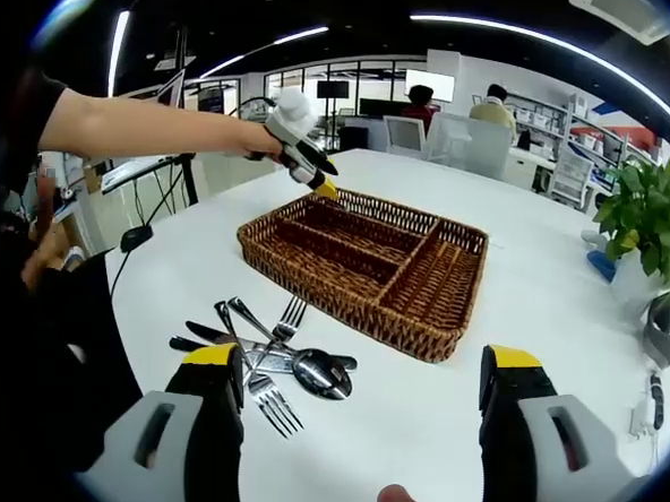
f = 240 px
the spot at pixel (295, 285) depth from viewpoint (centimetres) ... 31
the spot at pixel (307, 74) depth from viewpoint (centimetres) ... 475
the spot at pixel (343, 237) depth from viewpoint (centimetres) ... 42
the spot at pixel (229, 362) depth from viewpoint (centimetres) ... 9
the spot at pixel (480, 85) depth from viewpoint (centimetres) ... 313
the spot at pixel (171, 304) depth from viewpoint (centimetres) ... 29
